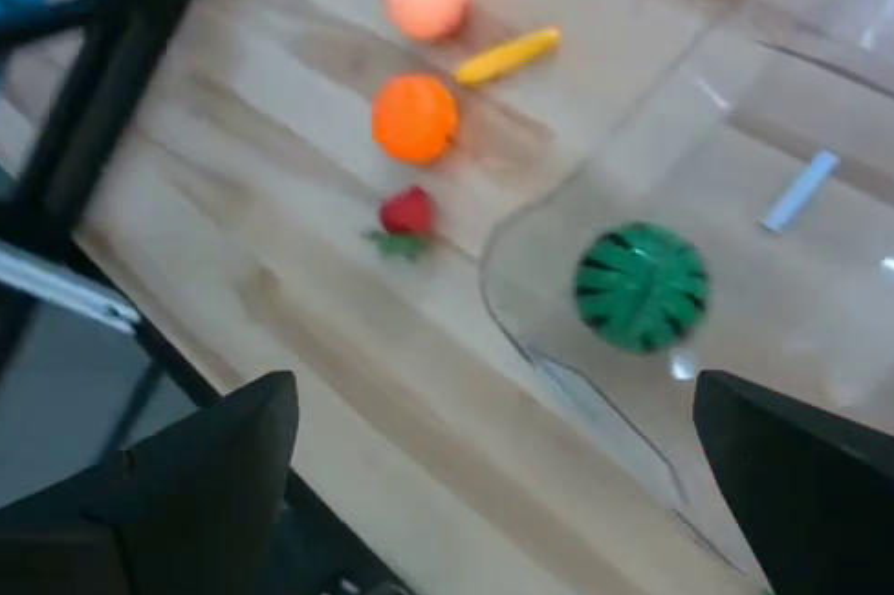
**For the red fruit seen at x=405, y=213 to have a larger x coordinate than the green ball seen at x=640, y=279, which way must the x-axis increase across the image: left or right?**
left

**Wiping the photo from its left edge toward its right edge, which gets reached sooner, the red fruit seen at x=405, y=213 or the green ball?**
the red fruit

